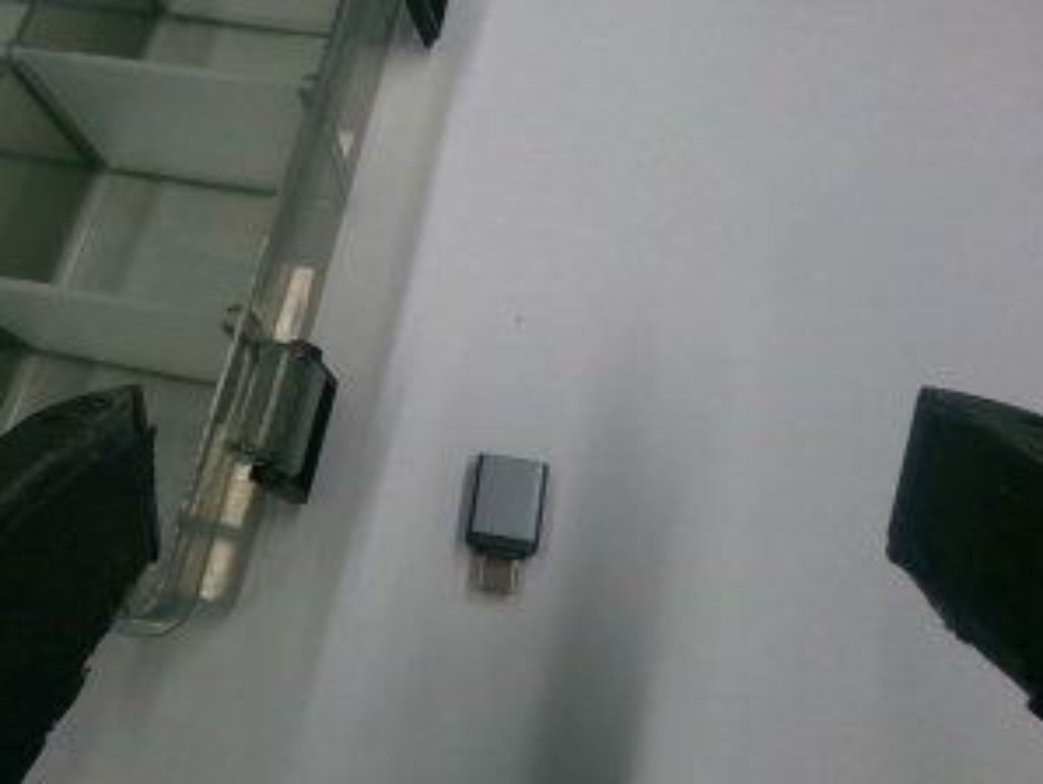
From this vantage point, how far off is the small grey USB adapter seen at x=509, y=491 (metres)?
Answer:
0.15m.
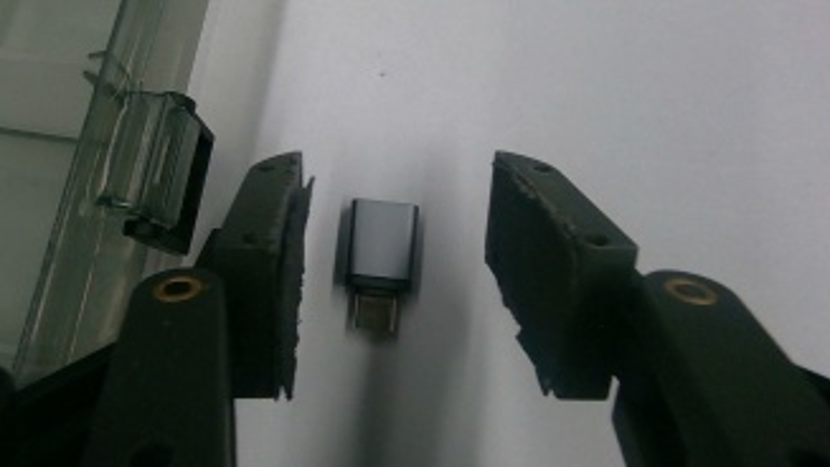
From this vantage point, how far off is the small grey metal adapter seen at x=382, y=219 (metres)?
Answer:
0.12m.
